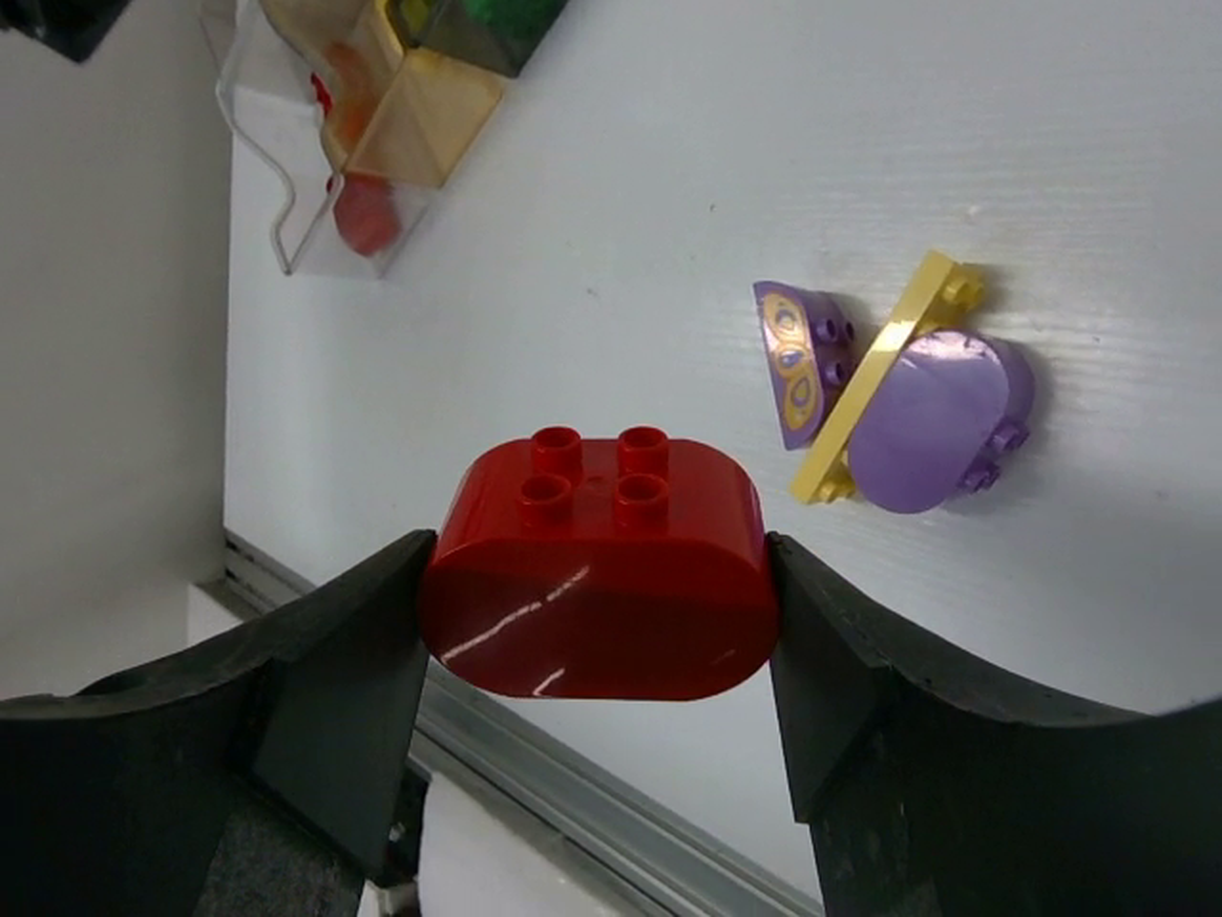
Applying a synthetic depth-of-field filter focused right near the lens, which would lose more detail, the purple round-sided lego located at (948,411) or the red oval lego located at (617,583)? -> the purple round-sided lego
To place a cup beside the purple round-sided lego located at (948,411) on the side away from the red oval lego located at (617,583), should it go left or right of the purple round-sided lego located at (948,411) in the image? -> right
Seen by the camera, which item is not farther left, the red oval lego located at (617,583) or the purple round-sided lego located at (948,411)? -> the purple round-sided lego
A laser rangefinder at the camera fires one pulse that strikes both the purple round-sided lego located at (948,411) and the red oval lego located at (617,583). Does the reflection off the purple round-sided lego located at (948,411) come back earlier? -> no
